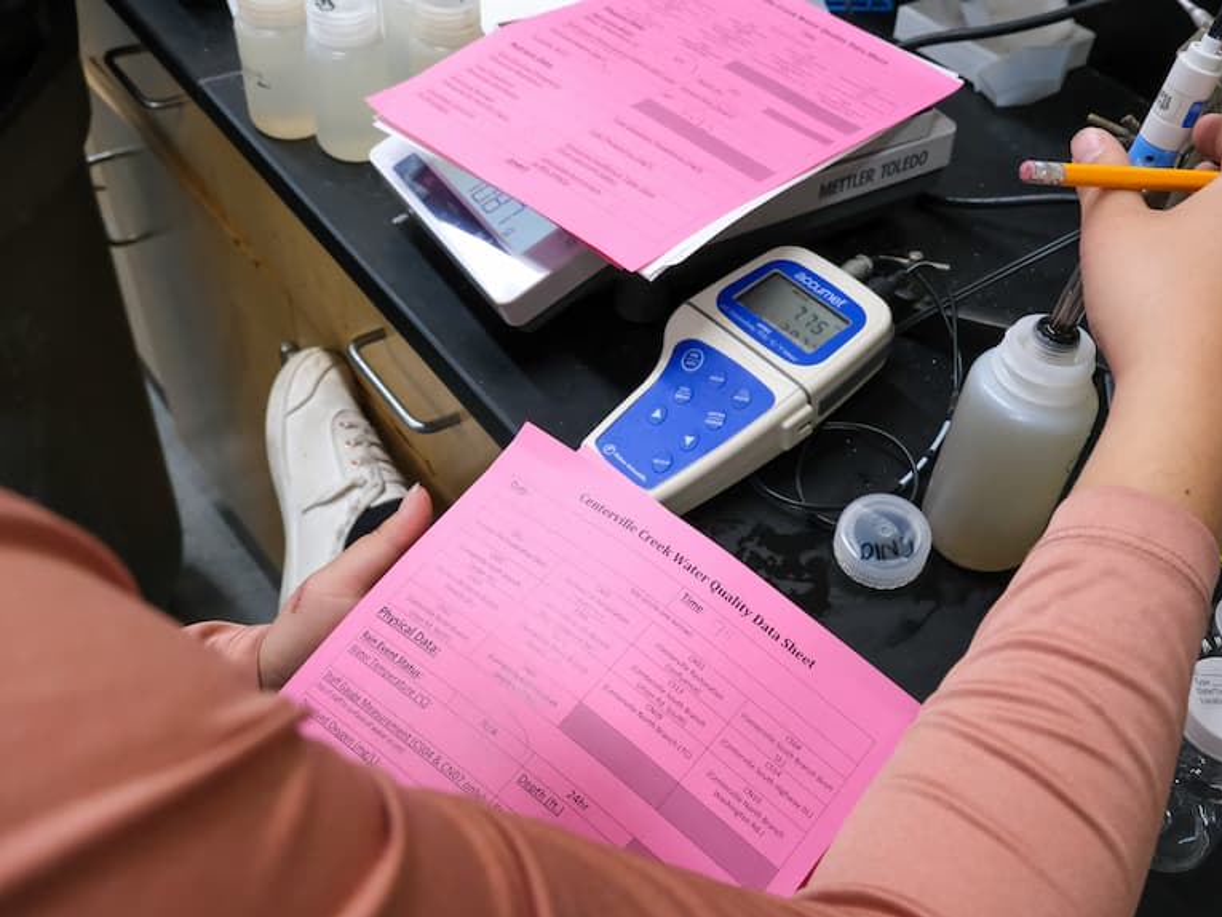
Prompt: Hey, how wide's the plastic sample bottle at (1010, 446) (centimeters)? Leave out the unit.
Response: 6

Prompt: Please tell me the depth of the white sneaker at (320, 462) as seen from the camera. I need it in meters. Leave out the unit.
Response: 0.89

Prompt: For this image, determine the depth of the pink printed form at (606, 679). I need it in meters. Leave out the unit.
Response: 0.62

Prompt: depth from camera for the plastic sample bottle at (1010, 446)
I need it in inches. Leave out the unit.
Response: 26

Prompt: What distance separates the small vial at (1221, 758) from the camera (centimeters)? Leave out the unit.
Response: 59

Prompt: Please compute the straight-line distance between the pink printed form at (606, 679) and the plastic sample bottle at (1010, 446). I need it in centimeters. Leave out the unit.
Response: 21

